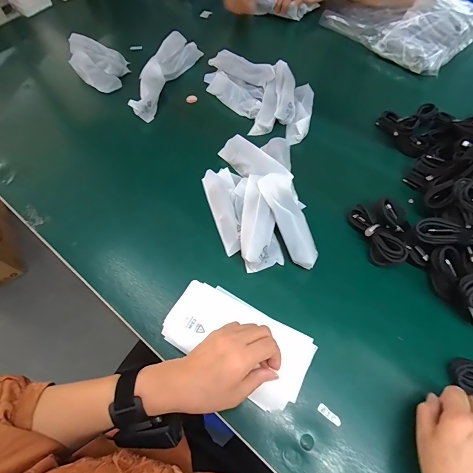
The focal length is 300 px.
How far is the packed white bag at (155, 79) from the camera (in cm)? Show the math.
Endpoints: (193, 42), (136, 115)
Actual size ≈ 20.8 cm
Size in pixels = √((193 − 136)² + (115 − 42)²) = 93 px
Distance = focal length × actual size ÷ size in pixels = 300 × 20.8 ÷ 93 = 67.1 cm
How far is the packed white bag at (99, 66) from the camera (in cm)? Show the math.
Endpoints: (68, 40), (130, 71)
Actual size ≈ 16.4 cm
Size in pixels = √((130 − 68)² + (71 − 40)²) = 69 px
Distance = focal length × actual size ÷ size in pixels = 300 × 16.4 ÷ 69 = 71.3 cm
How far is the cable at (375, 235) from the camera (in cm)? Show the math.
Endpoints: (359, 204), (390, 265)
Actual size ≈ 10.1 cm
Size in pixels = √((390 − 359)² + (265 − 204)²) = 68 px
Distance = focal length × actual size ÷ size in pixels = 300 × 10.1 ÷ 68 = 44.6 cm
